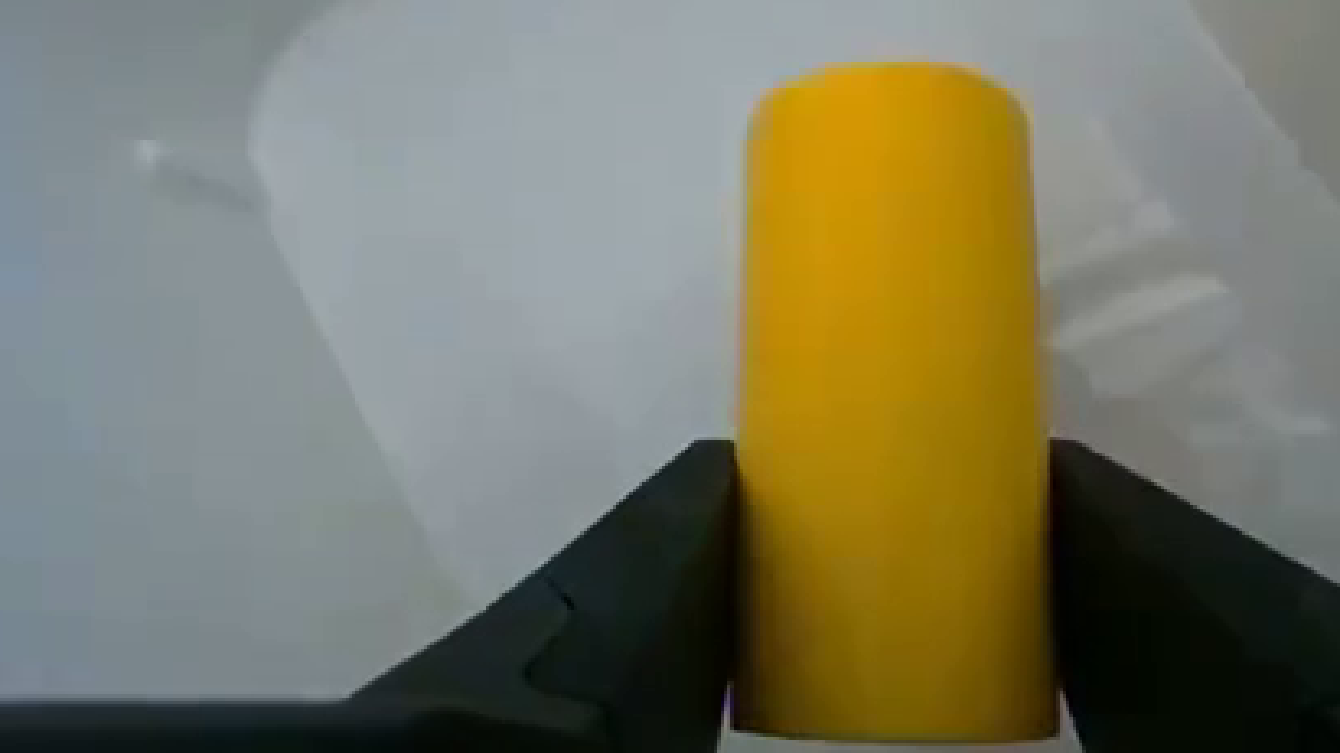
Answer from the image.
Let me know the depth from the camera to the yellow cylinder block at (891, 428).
90 mm.
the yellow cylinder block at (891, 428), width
27 mm.
